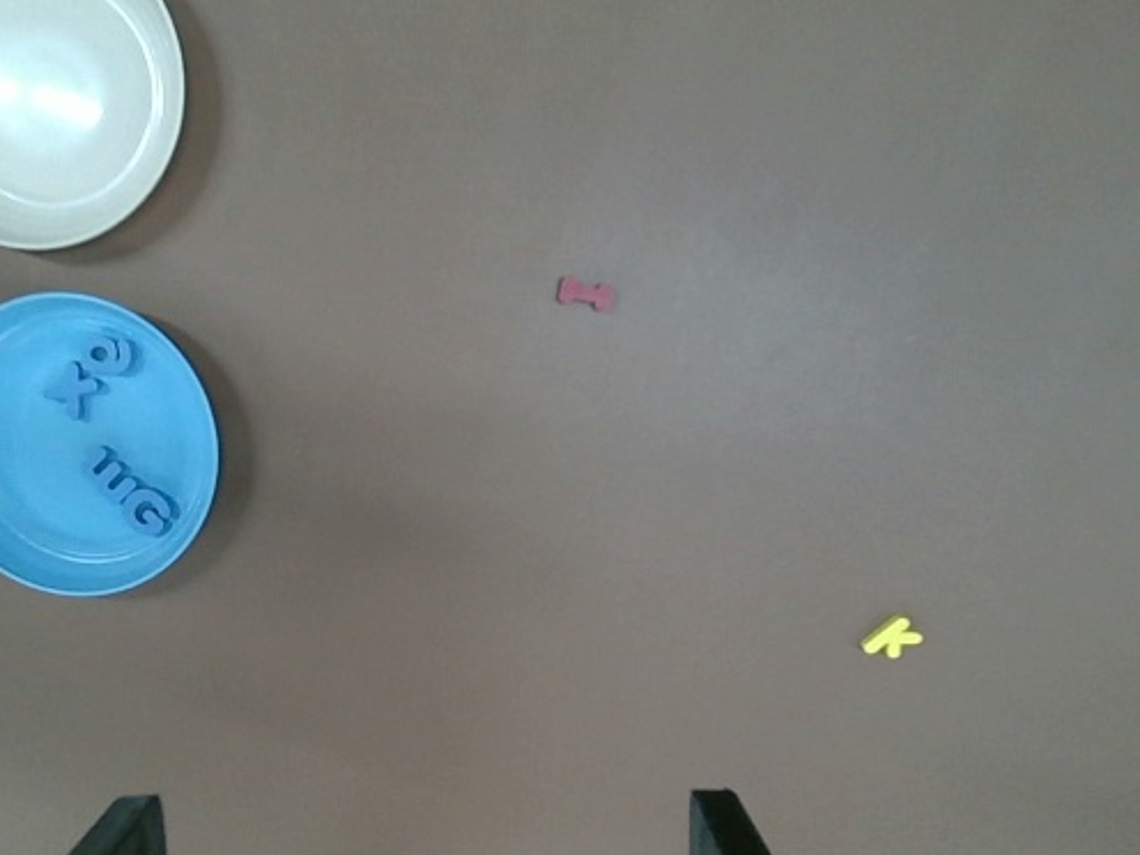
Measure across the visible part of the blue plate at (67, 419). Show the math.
Actual span ≈ 19.7 cm
Edge pixels: (70, 293), (70, 594)
Span in the image = 594 − 293 = 301 px
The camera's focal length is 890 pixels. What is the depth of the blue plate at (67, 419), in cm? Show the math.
Depth = focal length × actual span / span in the image = 890 × 19.7 / 301 = 58.2 cm
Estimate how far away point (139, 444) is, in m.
0.589
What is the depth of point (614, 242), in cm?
55.6
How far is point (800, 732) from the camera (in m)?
0.602
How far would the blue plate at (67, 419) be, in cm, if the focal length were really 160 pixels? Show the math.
Depth = focal length × actual span / span in the image = 160 × 19.7 / 301 = 10.5 cm
